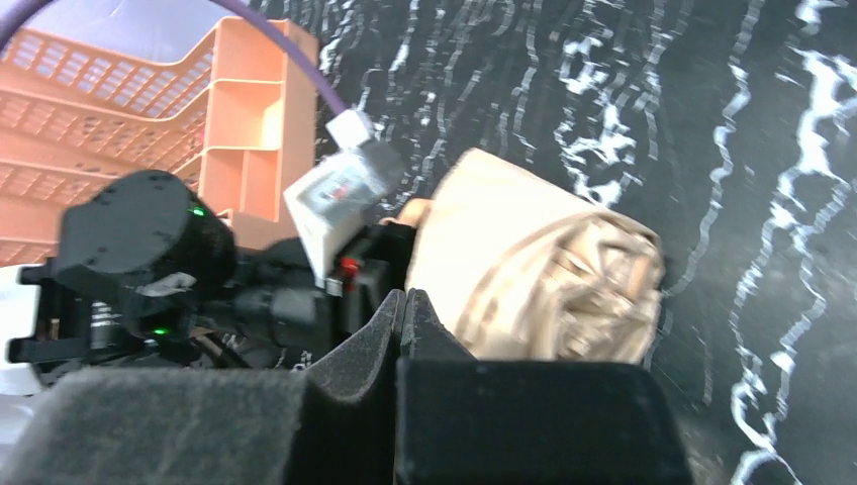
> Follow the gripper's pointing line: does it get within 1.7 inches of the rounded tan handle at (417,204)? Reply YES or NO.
NO
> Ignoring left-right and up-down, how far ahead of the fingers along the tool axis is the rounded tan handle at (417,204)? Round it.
14 centimeters more.
